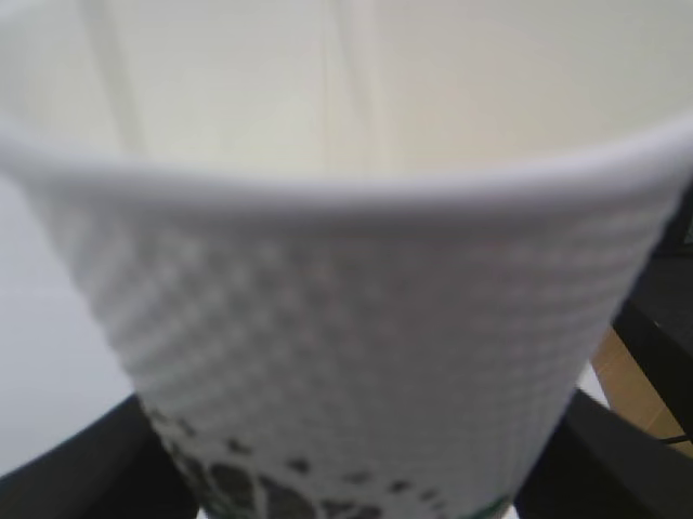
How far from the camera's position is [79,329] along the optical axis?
0.34 meters

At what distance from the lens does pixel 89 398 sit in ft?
0.96

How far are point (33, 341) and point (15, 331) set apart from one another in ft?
0.06

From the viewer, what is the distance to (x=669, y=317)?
1.098 feet

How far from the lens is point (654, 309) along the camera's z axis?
1.117ft

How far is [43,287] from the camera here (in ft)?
1.22

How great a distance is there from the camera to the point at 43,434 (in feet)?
0.90

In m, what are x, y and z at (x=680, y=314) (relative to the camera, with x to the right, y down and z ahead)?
(0.210, 0.045, 0.338)

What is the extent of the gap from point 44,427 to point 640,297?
0.36m

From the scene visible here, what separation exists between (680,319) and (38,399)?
38.0 cm

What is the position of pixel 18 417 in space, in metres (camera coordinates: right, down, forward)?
(-0.173, 0.093, 0.284)

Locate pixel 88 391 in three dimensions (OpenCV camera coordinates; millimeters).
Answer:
(-142, 83, 296)

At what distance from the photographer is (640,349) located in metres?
0.33

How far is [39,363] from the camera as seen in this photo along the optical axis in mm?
315

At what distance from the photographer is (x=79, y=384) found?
30.1 centimetres

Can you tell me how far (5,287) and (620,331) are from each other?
41.0 centimetres

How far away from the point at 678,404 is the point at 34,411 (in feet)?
1.18

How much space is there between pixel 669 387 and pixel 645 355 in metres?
0.02
